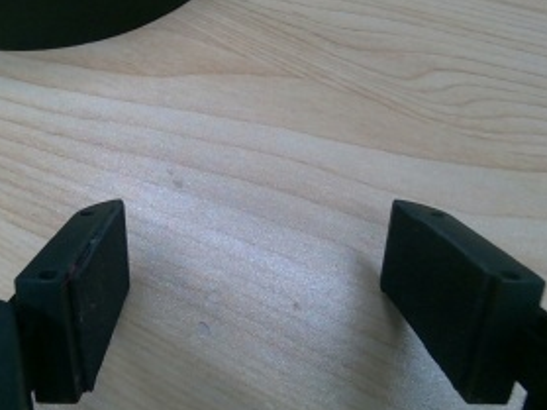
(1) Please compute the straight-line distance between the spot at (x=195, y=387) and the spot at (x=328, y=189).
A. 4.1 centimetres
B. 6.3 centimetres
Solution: B. 6.3 centimetres
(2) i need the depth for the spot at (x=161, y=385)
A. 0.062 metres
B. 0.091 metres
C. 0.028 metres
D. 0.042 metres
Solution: B. 0.091 metres
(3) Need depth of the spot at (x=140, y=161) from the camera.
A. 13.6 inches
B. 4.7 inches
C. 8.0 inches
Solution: B. 4.7 inches
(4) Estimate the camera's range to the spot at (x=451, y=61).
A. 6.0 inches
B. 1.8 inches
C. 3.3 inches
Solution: A. 6.0 inches
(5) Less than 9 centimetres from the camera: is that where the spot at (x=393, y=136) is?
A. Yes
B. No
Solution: B. No
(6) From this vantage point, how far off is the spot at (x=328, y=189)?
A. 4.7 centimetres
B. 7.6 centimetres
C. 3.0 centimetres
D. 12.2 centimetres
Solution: D. 12.2 centimetres
